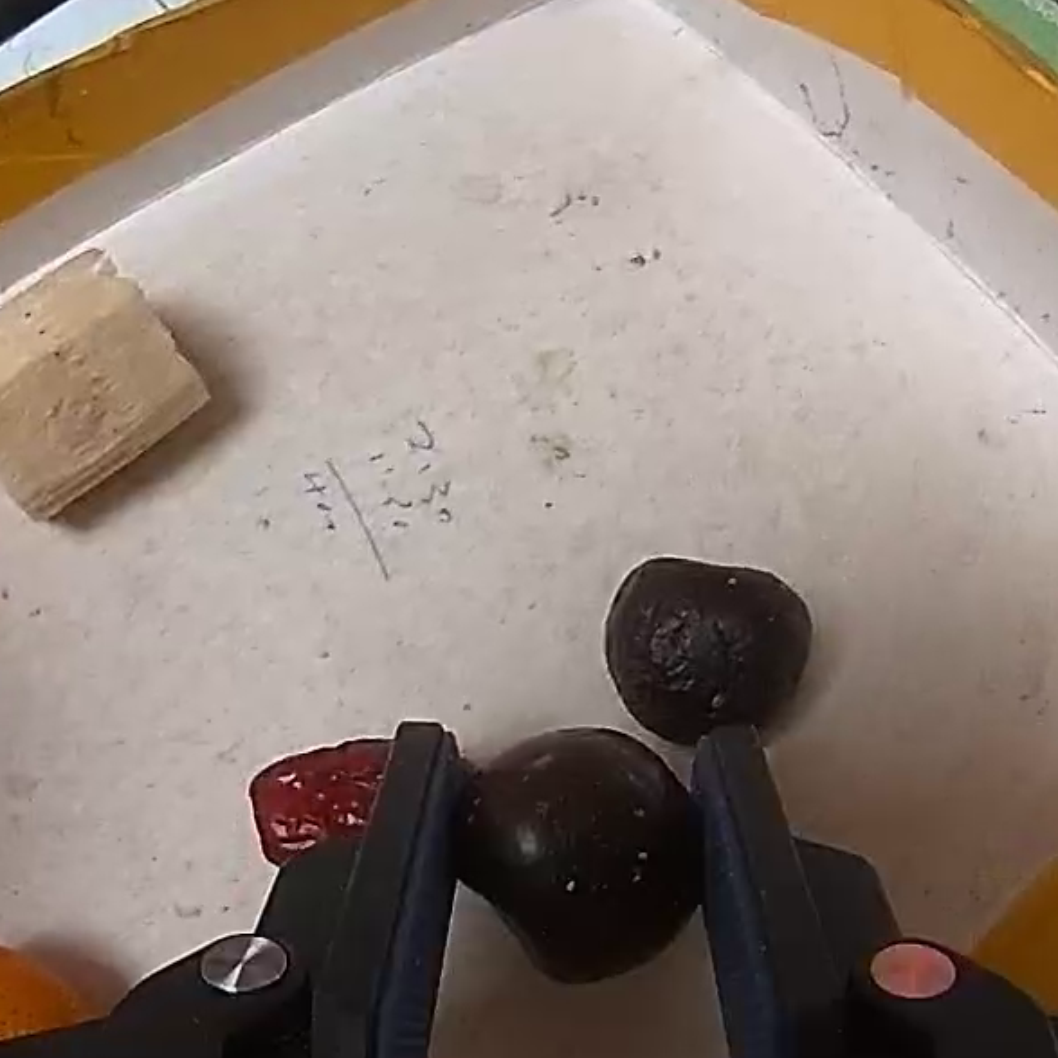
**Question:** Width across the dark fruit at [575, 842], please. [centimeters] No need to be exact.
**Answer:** 2

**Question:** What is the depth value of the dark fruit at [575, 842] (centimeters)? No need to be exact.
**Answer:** 11

